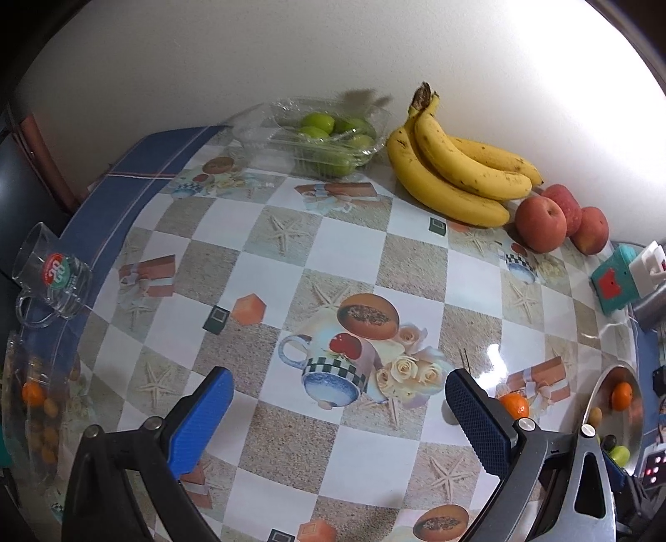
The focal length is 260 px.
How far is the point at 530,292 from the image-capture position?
0.23 m

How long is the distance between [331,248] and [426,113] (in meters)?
0.20

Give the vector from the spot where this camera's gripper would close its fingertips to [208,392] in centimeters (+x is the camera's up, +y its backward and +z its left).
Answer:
(-0.3, 4.6, 4.9)

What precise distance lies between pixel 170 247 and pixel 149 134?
0.43 meters

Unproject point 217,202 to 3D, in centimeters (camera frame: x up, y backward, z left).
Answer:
(10.8, -26.7, 14.2)

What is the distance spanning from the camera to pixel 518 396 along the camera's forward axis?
157 millimetres

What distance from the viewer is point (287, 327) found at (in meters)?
0.21

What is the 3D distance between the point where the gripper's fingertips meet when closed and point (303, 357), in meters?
0.08

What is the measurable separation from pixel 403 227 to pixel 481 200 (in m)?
0.10

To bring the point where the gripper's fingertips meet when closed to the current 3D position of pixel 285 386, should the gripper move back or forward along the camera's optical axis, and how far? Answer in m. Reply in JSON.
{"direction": "forward", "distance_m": 0.060}

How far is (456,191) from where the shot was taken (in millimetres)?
247

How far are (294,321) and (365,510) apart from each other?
172 mm

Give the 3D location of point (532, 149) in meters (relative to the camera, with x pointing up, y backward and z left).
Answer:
(0.219, -0.257, -0.296)

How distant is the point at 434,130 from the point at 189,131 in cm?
44.8

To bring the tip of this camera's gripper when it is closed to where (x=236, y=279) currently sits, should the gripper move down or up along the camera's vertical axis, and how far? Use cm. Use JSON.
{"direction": "up", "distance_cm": 4.8}

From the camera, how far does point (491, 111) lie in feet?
0.80

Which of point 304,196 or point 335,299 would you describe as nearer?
point 335,299

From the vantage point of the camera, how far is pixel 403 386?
0.19 m

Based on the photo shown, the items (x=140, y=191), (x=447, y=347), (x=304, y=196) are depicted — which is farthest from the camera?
(x=140, y=191)

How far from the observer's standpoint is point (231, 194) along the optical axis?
0.27 m

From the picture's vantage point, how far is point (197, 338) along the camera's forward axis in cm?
20.3

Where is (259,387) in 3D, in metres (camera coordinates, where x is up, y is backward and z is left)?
(-0.075, -0.189, 0.063)

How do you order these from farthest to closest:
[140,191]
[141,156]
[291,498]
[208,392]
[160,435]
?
[141,156]
[140,191]
[291,498]
[208,392]
[160,435]

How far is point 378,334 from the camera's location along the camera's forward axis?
0.693 ft

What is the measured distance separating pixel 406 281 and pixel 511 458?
188 millimetres

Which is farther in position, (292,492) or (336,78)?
(336,78)

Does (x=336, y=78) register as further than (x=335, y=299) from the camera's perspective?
Yes
